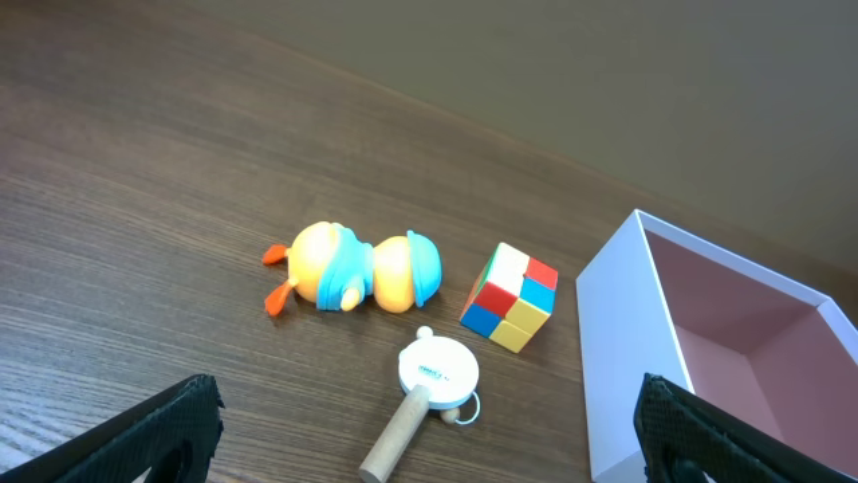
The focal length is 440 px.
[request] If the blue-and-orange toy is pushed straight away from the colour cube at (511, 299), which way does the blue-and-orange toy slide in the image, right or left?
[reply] left
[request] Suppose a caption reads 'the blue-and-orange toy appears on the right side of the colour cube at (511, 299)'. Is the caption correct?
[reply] no
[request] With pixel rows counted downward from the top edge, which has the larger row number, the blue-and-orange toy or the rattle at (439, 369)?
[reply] the rattle
